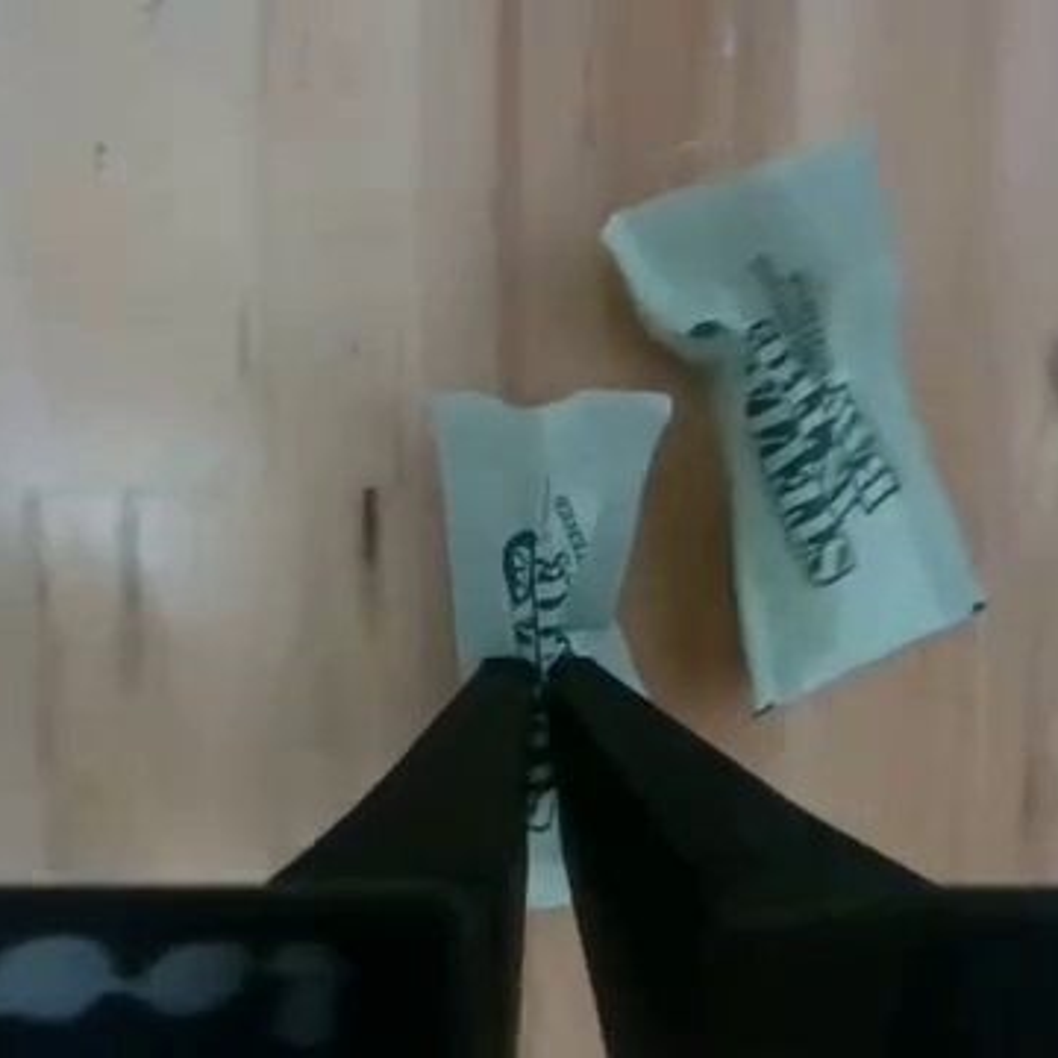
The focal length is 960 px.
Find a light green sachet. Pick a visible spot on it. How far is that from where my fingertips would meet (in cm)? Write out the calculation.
Where the fingertips would meet: pixel (550, 705), depth: about 11.0 cm
Light green sachet: pixel (753, 254), depth: about 10.1 cm
Ahead = object depth - fingertip depth = 10.1 - 11.0 = -0.9 cm
Right of the fingertips: about 2.1 cm
Down from the fingertips: about -4.9 cm
Straight-line distance = sqrt(ahead^2 + right^2 + down^2) = sqrt((-0.9)^2 + 2.1^2 + (-4.9)^2) = 5.4 cm
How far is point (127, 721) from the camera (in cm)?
10.1
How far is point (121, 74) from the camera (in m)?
0.09
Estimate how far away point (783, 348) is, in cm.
10.3
